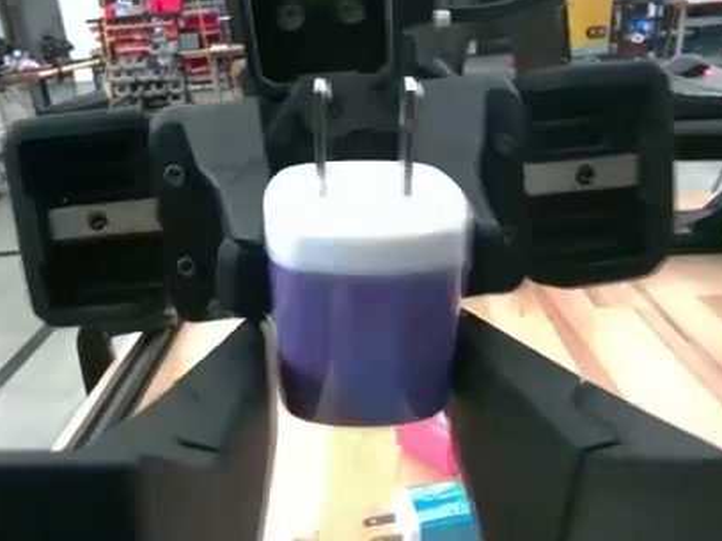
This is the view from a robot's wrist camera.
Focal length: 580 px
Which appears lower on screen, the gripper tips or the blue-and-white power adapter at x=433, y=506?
The blue-and-white power adapter at x=433, y=506
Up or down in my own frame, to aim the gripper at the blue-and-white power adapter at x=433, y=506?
Down
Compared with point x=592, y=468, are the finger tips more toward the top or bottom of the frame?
Top
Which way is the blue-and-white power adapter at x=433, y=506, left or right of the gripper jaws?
Right
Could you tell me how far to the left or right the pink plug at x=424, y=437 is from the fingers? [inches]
2in right
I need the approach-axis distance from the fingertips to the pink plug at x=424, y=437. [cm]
17cm
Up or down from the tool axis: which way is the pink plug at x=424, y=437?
Down
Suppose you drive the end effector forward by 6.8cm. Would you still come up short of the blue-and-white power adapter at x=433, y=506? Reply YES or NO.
YES
